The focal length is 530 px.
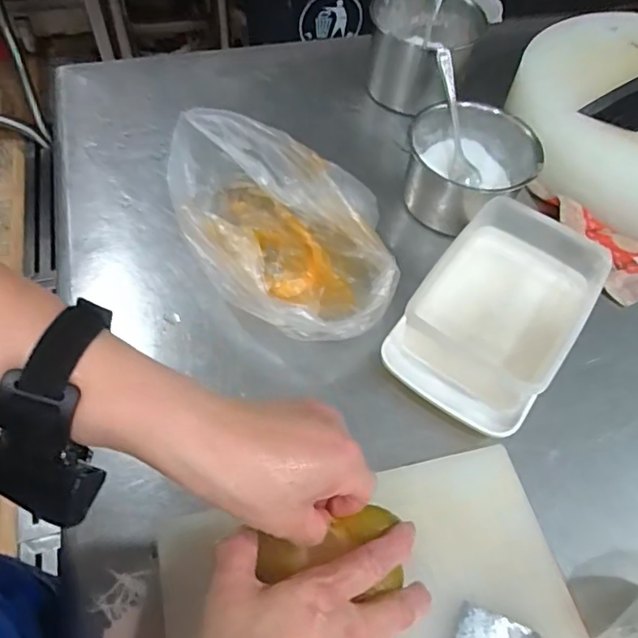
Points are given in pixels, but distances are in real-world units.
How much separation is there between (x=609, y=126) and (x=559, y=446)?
37.7 cm

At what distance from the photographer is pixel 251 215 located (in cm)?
57.4

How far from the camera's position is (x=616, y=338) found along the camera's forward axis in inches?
20.38

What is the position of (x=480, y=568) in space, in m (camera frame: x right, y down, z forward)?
(0.113, 0.175, 0.373)

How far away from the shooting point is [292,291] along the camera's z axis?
1.667 ft

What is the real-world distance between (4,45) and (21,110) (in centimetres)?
23.3

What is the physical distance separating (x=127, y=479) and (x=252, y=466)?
19.4cm

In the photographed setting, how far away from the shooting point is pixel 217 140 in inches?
21.54

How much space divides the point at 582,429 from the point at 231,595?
0.33 metres

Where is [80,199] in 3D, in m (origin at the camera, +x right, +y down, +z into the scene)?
(-0.254, -0.128, 0.567)

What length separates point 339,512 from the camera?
33.1 cm

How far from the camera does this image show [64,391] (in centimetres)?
25.3

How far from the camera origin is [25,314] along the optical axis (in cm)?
26.8

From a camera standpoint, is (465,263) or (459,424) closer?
(459,424)

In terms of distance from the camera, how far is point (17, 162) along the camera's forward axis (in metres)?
1.82

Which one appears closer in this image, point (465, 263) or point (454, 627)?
point (454, 627)

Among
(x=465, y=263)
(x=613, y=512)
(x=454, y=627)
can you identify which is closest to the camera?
(x=454, y=627)

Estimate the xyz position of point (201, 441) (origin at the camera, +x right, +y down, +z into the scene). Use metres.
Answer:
(-0.057, 0.060, 0.259)

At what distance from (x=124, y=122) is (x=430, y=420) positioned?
1.646 feet

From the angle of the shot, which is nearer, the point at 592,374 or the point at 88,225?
the point at 592,374

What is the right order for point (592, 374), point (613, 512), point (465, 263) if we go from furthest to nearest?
point (465, 263)
point (592, 374)
point (613, 512)

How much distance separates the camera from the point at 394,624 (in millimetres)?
294

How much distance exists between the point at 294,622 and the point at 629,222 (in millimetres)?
549
